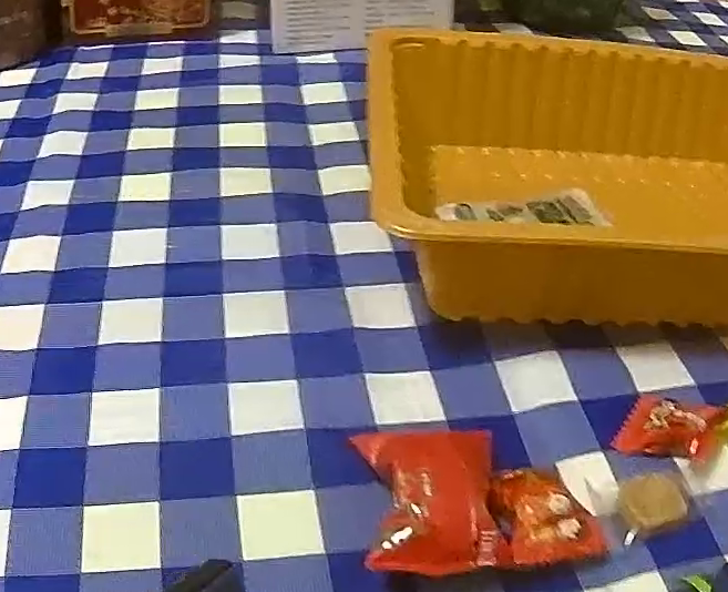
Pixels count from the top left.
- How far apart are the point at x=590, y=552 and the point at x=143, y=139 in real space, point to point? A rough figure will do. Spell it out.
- thirty-five centimetres
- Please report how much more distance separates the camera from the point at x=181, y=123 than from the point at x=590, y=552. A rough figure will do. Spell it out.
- twenty-four centimetres
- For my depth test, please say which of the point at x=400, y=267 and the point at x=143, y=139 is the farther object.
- the point at x=143, y=139
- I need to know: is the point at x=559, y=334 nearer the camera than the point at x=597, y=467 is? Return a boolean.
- false
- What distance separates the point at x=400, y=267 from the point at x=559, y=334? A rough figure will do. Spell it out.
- eight centimetres
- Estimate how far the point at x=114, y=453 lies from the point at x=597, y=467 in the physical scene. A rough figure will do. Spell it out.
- eighteen centimetres
